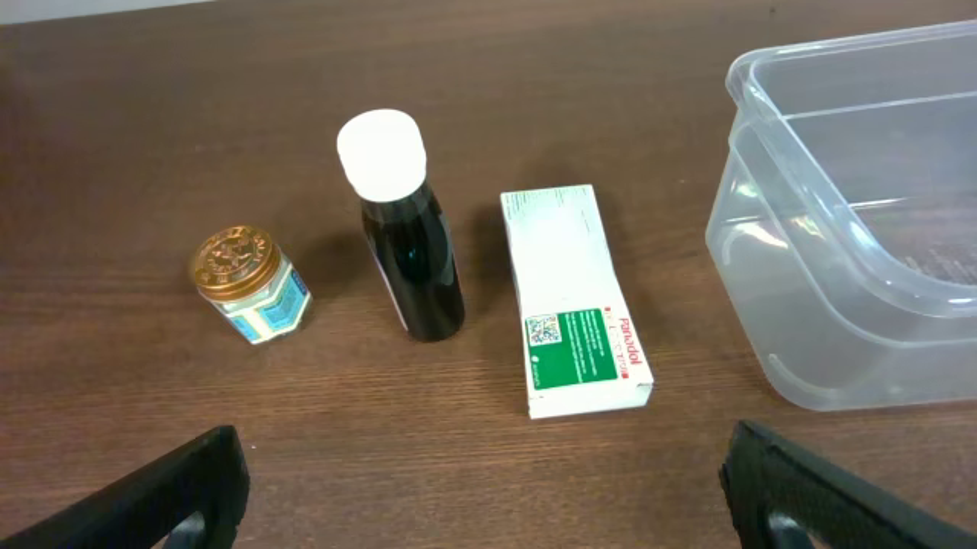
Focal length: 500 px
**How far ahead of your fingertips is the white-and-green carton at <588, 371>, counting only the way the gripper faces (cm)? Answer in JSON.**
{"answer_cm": 9.3}

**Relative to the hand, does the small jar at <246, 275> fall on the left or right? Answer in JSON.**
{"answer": "left"}

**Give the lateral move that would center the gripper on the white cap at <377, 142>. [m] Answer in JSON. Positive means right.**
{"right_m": -0.039}

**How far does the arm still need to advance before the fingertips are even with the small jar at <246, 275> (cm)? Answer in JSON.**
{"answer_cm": 13.0}

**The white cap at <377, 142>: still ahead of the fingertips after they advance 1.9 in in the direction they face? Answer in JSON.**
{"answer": true}

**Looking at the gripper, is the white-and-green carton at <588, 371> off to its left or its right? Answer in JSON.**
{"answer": "right"}

